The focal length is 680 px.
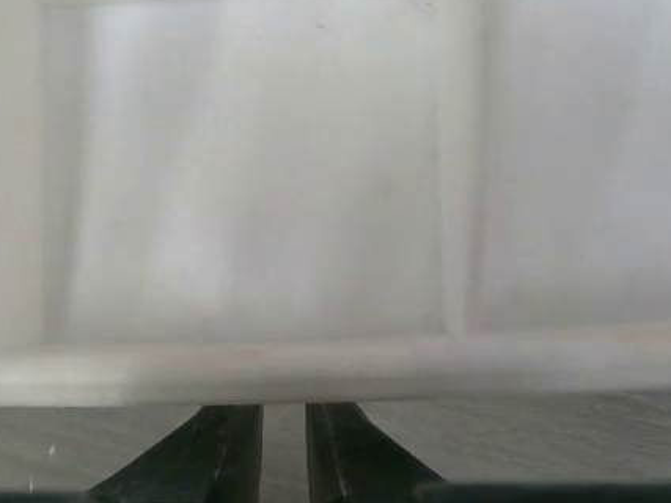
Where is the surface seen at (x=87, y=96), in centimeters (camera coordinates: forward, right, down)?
(14.8, -5.5, -3.4)

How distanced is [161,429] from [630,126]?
0.236m

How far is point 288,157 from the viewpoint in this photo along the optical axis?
0.480 feet

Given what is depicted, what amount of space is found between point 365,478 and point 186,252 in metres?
0.078

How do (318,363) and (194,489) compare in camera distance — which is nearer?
(194,489)

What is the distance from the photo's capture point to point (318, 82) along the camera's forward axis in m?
0.146

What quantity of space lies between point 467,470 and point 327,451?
217 mm

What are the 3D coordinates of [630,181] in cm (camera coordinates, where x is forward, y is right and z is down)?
(14.2, 5.9, -1.4)

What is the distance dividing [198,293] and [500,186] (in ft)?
0.220

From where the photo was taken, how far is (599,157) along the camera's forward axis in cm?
14.3

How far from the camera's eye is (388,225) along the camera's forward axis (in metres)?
0.145

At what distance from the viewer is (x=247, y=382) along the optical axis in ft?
0.318

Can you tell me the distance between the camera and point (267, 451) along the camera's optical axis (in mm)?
297

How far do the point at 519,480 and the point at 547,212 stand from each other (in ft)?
0.611

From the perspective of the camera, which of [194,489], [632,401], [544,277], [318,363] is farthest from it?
[632,401]

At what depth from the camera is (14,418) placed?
1.000ft

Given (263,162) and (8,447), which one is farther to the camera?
(8,447)

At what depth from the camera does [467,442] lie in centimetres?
29.4

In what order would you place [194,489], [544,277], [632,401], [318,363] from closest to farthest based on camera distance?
[194,489] → [318,363] → [544,277] → [632,401]

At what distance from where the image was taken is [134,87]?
148mm

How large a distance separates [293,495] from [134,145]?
19.9 cm

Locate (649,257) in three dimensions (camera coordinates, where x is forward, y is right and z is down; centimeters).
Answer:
(13.8, 6.2, 0.1)

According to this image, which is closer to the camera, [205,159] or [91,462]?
[205,159]
